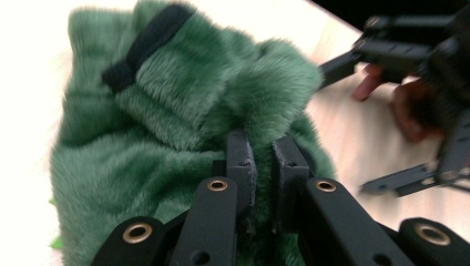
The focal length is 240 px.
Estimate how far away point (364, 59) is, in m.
0.194
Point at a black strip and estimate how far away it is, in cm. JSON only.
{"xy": [118, 75], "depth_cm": 11.3}
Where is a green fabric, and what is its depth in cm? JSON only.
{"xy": [221, 83], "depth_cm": 10.9}
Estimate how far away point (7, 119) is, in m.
0.126
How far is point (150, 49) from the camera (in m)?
0.110
